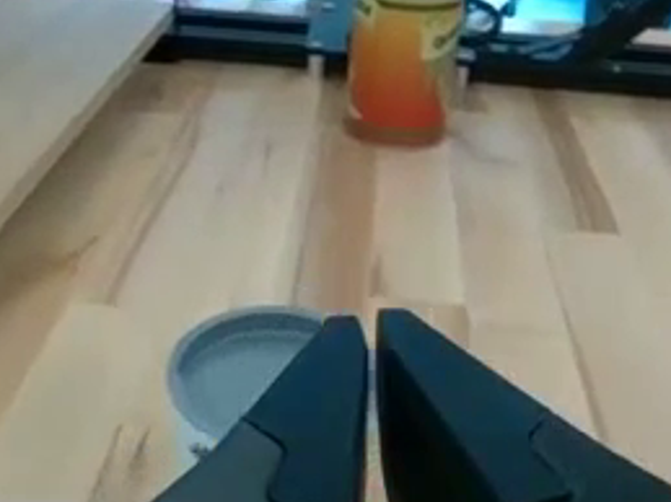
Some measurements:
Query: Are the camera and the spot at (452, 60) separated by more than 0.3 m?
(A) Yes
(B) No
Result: A
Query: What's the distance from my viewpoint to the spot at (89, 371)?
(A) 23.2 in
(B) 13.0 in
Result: B
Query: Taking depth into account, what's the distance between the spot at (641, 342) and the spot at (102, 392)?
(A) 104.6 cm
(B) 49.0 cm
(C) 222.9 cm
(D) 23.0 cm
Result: D
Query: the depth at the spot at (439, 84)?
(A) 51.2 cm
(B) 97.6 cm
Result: A
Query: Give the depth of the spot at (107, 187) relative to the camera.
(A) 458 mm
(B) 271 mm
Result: A
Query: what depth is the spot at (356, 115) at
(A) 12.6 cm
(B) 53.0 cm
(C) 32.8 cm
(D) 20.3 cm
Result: B
